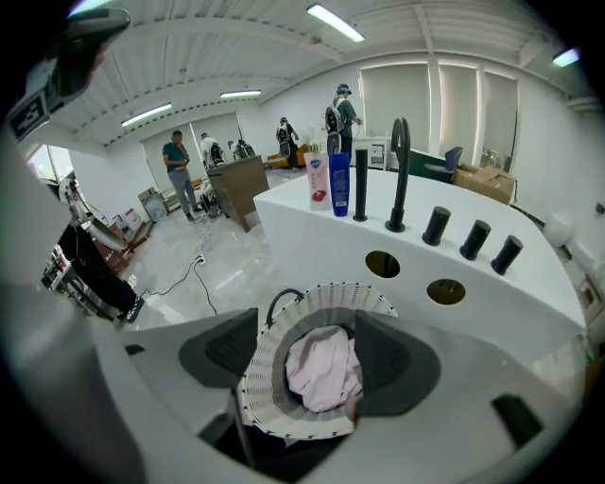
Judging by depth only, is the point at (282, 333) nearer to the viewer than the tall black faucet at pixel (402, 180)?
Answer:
Nope.
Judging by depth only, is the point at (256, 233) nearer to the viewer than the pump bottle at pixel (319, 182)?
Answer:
Nope.
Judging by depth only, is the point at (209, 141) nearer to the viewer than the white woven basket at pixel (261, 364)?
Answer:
Nope.
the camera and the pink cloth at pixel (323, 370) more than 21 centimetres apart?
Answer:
Yep.
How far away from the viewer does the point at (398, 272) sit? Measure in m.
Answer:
The point at (398, 272) sits about 0.380 metres away.
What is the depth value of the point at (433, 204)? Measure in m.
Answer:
Close to 0.439 metres.
